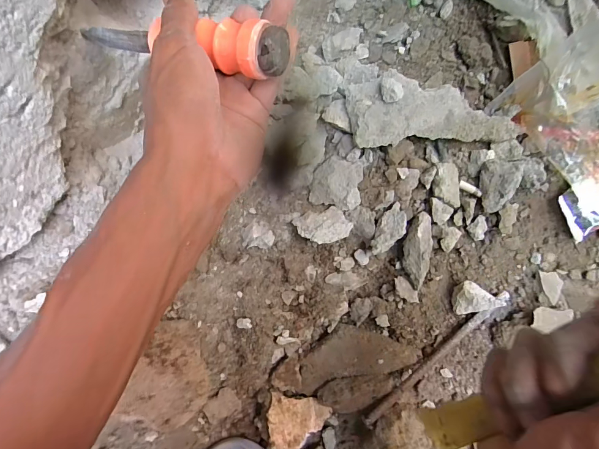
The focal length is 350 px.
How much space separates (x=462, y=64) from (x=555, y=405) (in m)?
0.33

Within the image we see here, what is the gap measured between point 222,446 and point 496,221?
37.4 cm

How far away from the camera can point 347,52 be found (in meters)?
0.38

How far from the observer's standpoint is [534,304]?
1.207 ft

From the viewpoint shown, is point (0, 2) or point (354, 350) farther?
point (354, 350)

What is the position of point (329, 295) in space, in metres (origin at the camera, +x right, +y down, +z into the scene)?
(0.031, 0.074, 0.362)

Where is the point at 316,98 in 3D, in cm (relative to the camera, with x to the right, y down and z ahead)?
(1.8, -13.5, 37.7)

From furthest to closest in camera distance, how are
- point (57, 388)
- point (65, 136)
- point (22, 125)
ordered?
point (65, 136) > point (22, 125) > point (57, 388)

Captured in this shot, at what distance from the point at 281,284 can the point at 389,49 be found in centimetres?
27.8

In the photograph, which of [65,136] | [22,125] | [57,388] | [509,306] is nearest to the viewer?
[57,388]

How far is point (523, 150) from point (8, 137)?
46.3cm

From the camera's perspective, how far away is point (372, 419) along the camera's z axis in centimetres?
34.6

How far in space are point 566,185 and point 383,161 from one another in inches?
7.54

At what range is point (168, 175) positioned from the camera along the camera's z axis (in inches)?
7.17

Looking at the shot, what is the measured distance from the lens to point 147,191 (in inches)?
7.17

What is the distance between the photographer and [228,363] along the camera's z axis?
1.201ft

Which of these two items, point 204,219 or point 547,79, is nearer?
point 204,219

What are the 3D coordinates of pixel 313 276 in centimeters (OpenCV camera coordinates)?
(1.4, 5.3, 36.0)

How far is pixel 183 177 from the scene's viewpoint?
18.5 centimetres

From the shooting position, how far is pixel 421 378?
37.0 cm

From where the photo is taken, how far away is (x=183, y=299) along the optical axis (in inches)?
13.96

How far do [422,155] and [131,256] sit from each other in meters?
0.30

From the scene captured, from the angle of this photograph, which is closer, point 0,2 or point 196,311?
point 0,2
